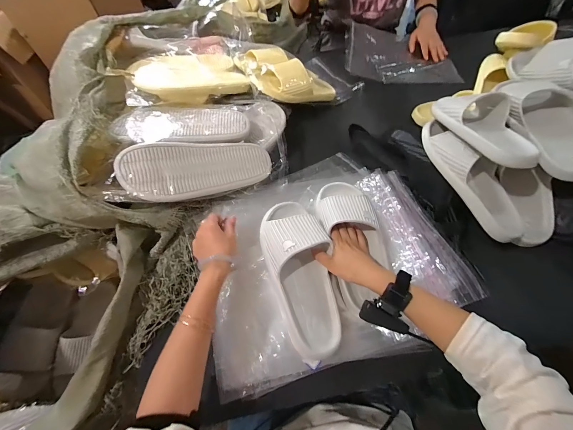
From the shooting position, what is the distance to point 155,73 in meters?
0.623

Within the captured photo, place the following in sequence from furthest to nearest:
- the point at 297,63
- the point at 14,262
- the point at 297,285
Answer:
the point at 297,63 > the point at 14,262 > the point at 297,285

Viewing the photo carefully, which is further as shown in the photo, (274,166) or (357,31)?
(357,31)

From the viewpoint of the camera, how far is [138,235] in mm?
493

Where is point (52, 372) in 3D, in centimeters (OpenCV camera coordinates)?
(-53.6, 35.9, 61.3)

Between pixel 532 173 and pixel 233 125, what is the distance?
24.42 inches

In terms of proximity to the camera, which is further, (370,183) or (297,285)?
(370,183)

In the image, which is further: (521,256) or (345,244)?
(521,256)

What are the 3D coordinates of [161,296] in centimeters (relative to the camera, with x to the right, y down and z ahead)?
(-22.1, 14.4, 47.4)

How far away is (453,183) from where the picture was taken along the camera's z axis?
51.0cm

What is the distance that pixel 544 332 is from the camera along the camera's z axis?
2.870 feet

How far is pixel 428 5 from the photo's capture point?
0.999 metres

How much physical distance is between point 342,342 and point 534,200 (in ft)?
1.528

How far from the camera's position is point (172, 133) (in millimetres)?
539

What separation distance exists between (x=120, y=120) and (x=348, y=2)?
0.916 meters

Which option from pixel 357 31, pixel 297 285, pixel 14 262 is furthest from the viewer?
pixel 357 31

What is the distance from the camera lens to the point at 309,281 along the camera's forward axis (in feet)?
1.533

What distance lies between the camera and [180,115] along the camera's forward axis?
577 millimetres

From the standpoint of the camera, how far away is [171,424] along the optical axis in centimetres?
28.5

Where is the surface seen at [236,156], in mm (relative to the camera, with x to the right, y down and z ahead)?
(-103, -121, 558)

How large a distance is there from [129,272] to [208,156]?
25.7 cm

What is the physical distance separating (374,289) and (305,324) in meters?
0.123

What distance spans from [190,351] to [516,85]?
0.770m
